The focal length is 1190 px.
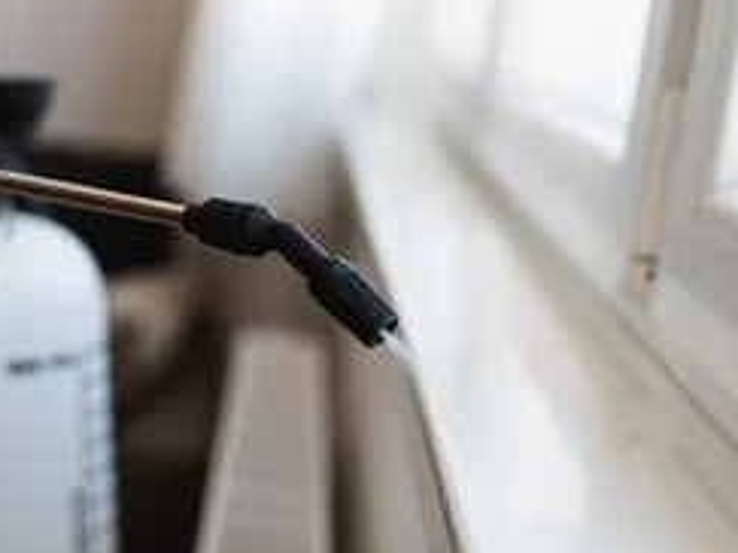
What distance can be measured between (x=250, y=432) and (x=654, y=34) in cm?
47

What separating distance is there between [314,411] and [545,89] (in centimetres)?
31

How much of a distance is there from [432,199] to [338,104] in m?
0.35

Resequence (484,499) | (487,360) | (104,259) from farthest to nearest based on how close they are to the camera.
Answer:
(104,259), (487,360), (484,499)

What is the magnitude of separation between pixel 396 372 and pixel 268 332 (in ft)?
2.38

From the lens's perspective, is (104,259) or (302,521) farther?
(104,259)

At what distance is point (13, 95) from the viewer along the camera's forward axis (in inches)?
30.7

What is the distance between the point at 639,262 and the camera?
0.51m

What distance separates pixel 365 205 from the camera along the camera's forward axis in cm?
85

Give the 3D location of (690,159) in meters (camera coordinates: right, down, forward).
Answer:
(0.12, -0.04, 0.46)

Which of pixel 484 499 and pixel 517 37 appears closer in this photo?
pixel 484 499

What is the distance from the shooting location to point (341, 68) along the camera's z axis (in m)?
1.23

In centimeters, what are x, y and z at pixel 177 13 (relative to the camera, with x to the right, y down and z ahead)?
(-25, -35, 155)

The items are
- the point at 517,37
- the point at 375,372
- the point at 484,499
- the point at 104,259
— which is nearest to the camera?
the point at 484,499

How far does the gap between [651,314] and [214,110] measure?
2.69 ft

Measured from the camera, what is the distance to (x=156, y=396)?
4.26ft

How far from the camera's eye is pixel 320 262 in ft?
1.38

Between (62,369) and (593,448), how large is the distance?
1.39 ft

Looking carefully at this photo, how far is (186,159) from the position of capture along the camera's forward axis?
125cm

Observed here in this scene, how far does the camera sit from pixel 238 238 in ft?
1.41

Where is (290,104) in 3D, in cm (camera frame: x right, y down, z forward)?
(-8, -18, 124)

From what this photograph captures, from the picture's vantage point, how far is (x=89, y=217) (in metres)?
1.44
